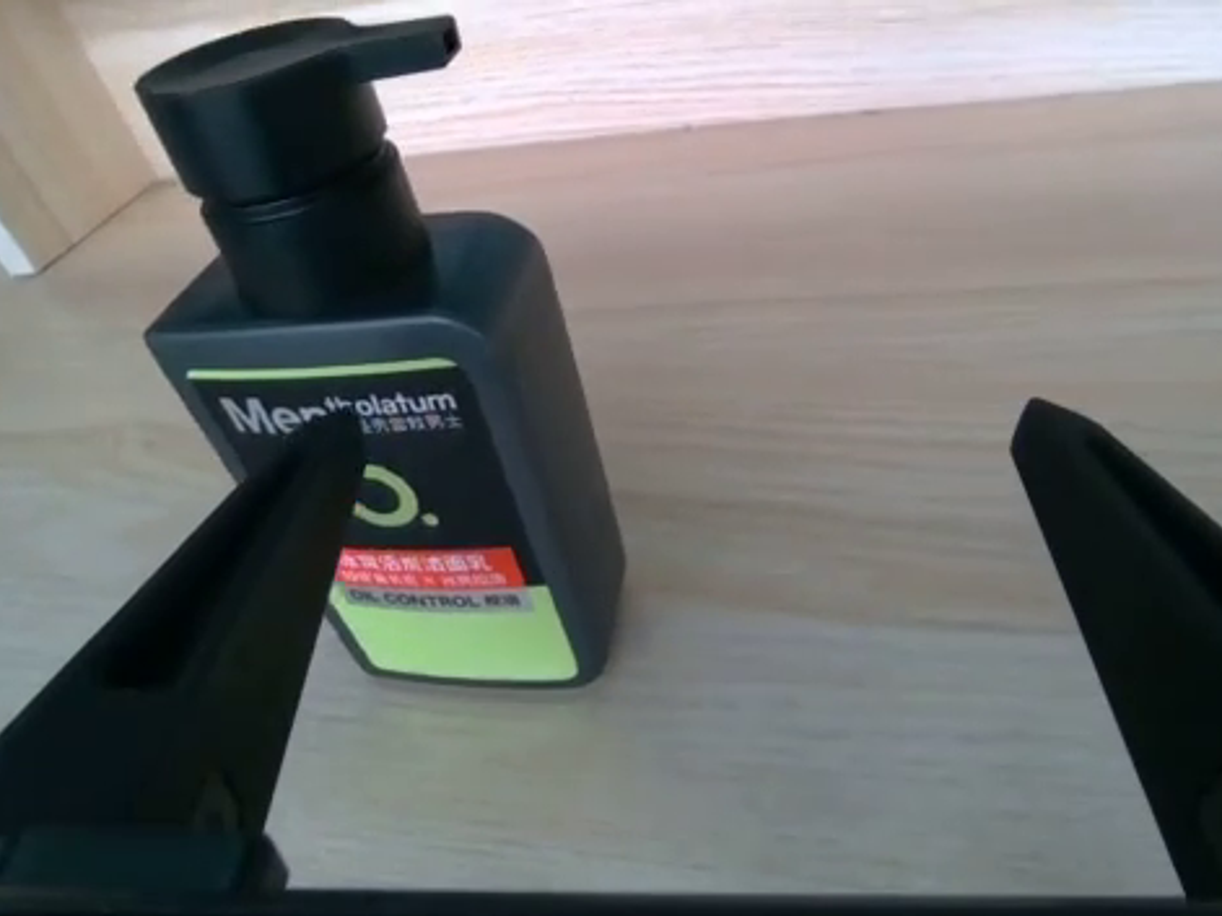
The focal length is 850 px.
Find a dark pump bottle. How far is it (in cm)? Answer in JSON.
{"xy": [408, 445], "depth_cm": 14.6}
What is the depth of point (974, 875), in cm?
14.8
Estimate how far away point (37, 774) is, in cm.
6.8
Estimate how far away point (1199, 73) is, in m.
0.338
